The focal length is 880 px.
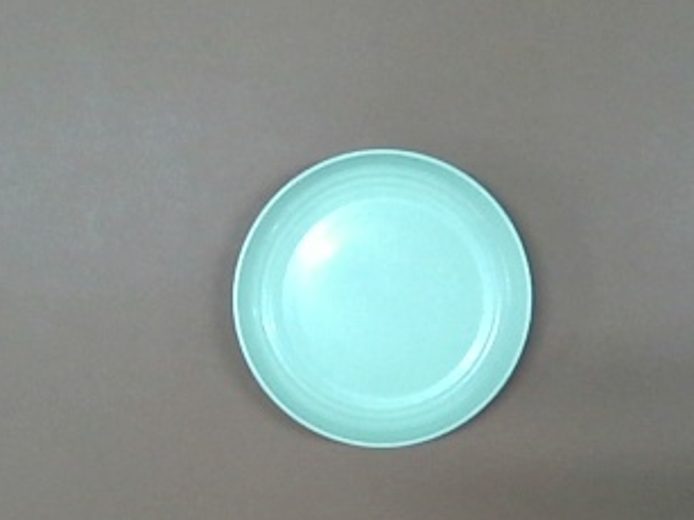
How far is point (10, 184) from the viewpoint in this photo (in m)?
0.622

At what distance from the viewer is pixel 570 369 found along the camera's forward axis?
610mm

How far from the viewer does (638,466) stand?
1.997ft

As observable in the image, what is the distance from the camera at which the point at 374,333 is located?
60.9cm

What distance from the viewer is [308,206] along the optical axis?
605 millimetres

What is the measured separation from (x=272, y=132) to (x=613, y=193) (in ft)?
0.779

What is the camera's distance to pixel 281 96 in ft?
2.024

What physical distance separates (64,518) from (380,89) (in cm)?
38.1

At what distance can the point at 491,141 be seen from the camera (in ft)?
2.011

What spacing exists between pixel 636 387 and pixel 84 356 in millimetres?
391

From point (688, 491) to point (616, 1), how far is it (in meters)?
0.341

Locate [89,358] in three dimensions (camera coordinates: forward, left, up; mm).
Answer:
(620, 184, -71)

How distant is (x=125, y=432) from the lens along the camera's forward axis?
24.39 inches

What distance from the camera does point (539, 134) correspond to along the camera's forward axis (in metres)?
0.612

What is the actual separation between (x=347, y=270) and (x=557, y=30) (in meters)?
0.214

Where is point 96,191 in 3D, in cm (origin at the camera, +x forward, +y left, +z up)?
(62.0, 17.5, 4.7)

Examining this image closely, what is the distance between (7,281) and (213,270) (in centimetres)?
14.8

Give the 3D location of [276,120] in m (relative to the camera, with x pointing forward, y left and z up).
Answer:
(0.617, 0.048, 0.093)
